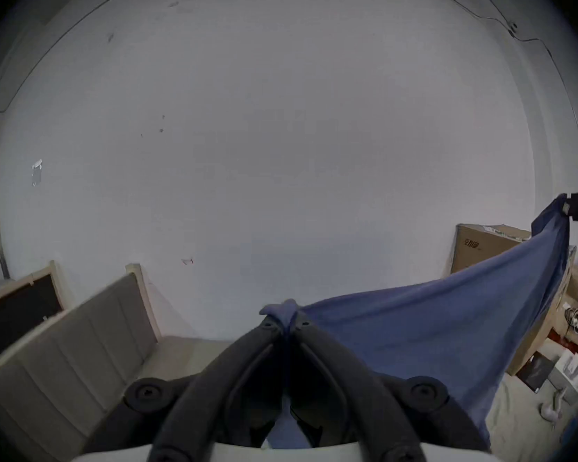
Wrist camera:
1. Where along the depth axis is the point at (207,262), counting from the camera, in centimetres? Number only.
72.7
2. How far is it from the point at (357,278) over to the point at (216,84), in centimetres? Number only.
97.6
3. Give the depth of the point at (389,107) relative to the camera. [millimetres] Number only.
657
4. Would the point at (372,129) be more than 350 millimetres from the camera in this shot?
Yes
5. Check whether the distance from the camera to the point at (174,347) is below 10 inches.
No
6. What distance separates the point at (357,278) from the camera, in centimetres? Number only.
77.7
